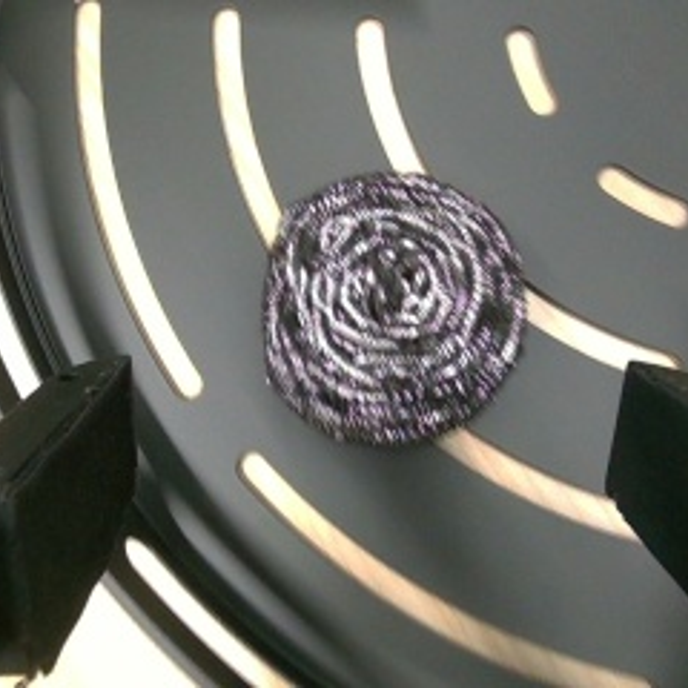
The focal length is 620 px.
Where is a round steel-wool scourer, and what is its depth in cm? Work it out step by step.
Location: (394, 308)
Edges: (395, 173), (395, 442)
Span in the image = 442 - 173 = 269 px
Actual span ≈ 5.6 cm
Distance = focal length · actual span / span in the image = 620 · 5.6 / 269 = 12.9 cm
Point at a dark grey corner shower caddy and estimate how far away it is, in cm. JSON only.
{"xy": [663, 70], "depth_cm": 16.2}
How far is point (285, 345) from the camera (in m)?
0.129
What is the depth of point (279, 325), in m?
0.129
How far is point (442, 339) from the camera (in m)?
0.124
